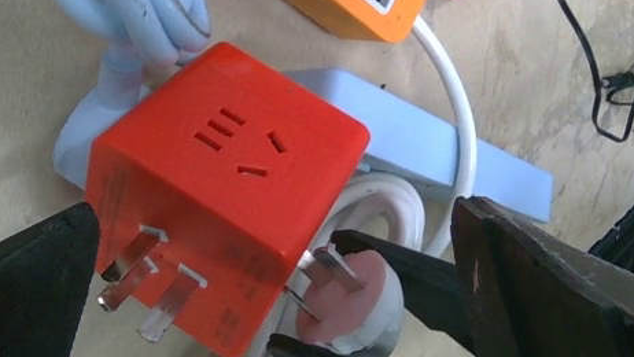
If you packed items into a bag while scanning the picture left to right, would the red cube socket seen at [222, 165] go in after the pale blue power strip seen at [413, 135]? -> no
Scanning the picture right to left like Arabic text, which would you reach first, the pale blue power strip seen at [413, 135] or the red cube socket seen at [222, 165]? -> the pale blue power strip
